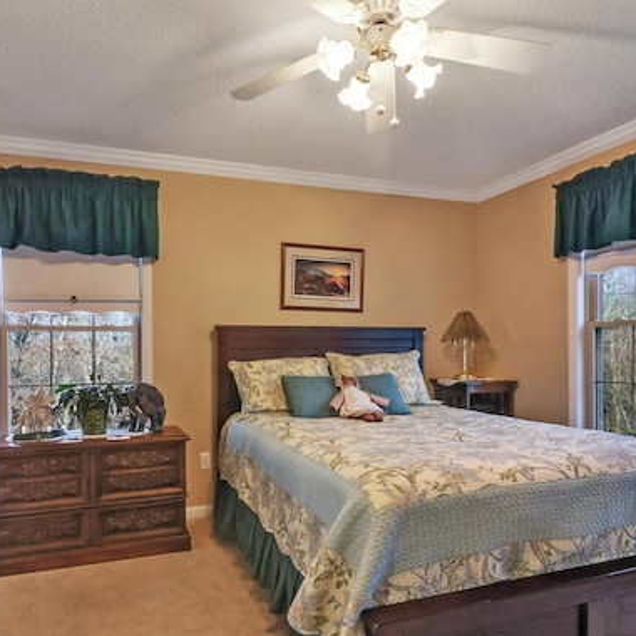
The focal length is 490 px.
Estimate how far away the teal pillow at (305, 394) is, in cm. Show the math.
Edge pixels: (283, 389), (337, 389)
Physical size ≈ 33.5 cm
Size in the image = 337 - 283 = 54 px
Depth = focal length * physical size / size in the image = 490 * 33.5 / 54 = 304.0 cm
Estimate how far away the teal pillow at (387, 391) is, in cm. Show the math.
Edge pixels: (357, 375), (410, 413)
Physical size ≈ 42.0 cm
Size in the image = sqrt((410 - 357)^2 + (413 - 375)^2) = 65 px
Depth = focal length * physical size / size in the image = 490 * 42.0 / 65 = 316.6 cm
